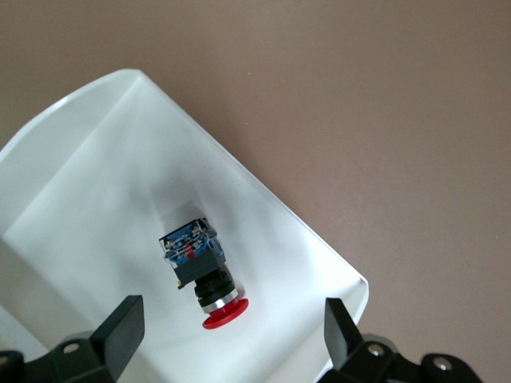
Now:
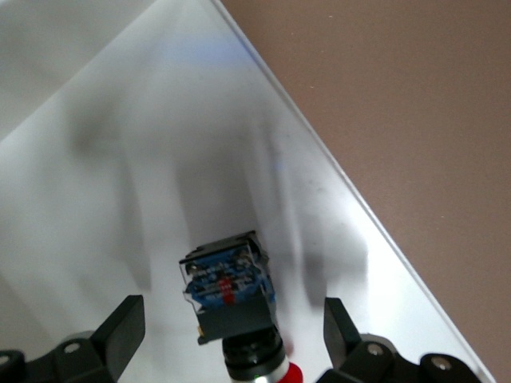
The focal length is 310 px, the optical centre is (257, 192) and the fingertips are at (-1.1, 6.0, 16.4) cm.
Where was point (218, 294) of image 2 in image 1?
[184, 254]
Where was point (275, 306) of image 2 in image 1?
[224, 259]
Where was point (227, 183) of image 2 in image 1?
[183, 191]
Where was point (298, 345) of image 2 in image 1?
[247, 289]
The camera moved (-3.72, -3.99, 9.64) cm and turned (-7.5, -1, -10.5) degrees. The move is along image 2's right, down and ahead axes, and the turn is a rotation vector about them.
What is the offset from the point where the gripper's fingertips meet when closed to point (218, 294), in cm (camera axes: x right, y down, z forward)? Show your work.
Same point in image 1: (184, 254)
Lens distortion: small
With the camera's turn undone = (184, 254) rotated by (7.5, 1, 10.5) degrees = (184, 199)
Parallax in y = 199 - 294 = -95 px
Pixels from centre = 199 - 192 = 7 px
Depth = (focal length × move down - pixels from centre × move ahead) / parallax = (310 × (-3.99) - 7 × 9.64) / (-95) = (-1236.9 - 67.48) / (-95) = -1304.38 / (-95) = 13.7 cm
Right of the camera = (x - centre x) × depth / focal length = (218 - 257) × 13.7 / 310 = -1.7 cm
Down from the camera = (y - centre y) × depth / focal length = (294 - 192) × 13.7 / 310 = 4.5 cm
From the fingertips = (right, down, depth) - fingertips = (-1.7, 4.5, 13.7) - (-1.1, 6.0, 16.4) = (-0.6, -1.5, -2.7) cm
If I closed now, would that point be between the fingertips? maybe
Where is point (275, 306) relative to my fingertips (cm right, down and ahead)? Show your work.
Same point in image 1: (224, 259)
Lens distortion: small
With the camera's turn undone = (224, 259) rotated by (7.5, 1, 10.5) degrees = (222, 211)
Parallax in y = 211 - 306 = -95 px
Pixels from centre = 211 - 192 = 19 px
Depth = (focal length × move down - pixels from centre × move ahead) / parallax = (310 × (-3.99) - 19 × 9.64) / (-95) = (-1236.9 - 183.16) / (-95) = -1420.06 / (-95) = 14.9 cm
Right of the camera = (x - centre x) × depth / focal length = (275 - 257) × 14.9 / 310 = 0.9 cm
Down from the camera = (y - centre y) × depth / focal length = (306 - 192) × 14.9 / 310 = 5.5 cm
From the fingertips = (right, down, depth) - fingertips = (0.9, 5.5, 14.9) - (-1.1, 6.0, 16.4) = (2.0, -0.5, -1.5) cm
If I closed now, would that point be between the fingertips? yes
